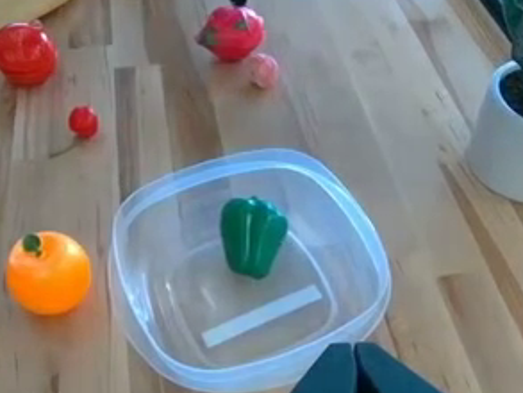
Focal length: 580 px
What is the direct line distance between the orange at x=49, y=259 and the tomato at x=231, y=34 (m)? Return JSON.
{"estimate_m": 0.29}
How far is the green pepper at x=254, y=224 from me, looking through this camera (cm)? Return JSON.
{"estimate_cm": 40}
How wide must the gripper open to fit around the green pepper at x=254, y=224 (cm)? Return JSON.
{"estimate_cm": 4}
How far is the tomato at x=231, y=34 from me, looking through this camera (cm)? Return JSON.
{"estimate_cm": 54}
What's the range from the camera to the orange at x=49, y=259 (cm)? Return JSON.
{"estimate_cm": 37}
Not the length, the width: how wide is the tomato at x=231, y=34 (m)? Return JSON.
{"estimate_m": 0.05}
